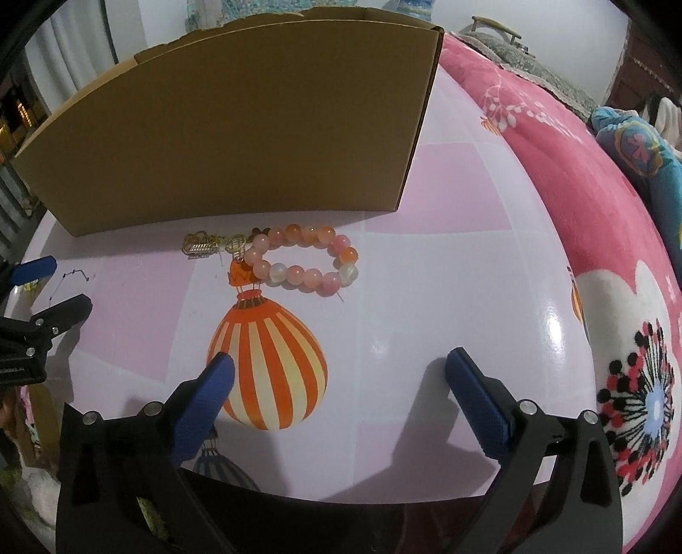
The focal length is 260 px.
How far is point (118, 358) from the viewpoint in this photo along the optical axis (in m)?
0.112

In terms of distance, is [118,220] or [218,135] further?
[118,220]

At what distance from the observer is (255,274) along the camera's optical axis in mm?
134

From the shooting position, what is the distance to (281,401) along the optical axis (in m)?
0.109

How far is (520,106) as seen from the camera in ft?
0.708

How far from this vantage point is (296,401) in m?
0.109

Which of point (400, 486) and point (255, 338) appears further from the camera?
point (255, 338)

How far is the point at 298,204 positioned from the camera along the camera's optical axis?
15.2 cm

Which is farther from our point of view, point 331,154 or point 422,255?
point 422,255

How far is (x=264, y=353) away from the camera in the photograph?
11.9cm

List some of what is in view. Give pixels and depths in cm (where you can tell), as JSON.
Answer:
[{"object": "brown cardboard box", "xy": [239, 128], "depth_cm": 10.0}, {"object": "pink blanket", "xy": [576, 171]}, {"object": "orange striped balloon", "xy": [269, 362], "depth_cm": 11.7}]

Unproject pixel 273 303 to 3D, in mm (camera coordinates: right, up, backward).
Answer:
(-33, -11, -131)

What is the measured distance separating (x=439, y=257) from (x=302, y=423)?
11.1 centimetres

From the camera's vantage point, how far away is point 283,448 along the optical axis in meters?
0.099

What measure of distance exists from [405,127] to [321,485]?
0.548 feet

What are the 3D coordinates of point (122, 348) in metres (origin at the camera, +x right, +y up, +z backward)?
(-0.130, -0.040, -0.115)

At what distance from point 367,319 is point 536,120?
0.308m

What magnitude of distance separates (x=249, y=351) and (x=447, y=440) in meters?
0.103
